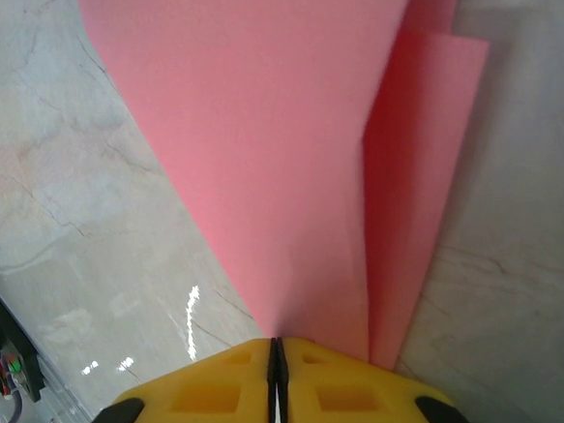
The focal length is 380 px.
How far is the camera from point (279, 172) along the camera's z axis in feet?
0.243

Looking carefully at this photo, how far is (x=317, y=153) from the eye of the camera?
67 mm

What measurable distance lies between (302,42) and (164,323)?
10.6 centimetres

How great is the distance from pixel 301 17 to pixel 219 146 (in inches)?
1.30

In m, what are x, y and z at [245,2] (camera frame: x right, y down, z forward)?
(-0.007, -0.037, 0.067)

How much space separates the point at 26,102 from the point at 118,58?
0.077 meters

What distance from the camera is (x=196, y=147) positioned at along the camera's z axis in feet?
0.293

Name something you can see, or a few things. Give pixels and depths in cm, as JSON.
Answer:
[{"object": "paper", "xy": [287, 155], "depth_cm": 7.1}]

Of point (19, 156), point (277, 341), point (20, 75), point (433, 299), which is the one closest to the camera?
point (433, 299)

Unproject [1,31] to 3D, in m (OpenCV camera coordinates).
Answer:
(-0.108, -0.069, 0.142)

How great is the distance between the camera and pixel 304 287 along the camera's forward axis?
0.261ft

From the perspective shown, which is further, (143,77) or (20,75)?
(20,75)

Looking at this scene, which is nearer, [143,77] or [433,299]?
[433,299]

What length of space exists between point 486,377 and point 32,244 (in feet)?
0.742

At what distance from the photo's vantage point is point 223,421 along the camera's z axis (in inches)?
2.27

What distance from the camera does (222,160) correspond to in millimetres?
85

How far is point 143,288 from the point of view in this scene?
0.134 metres

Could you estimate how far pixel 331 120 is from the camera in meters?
0.063
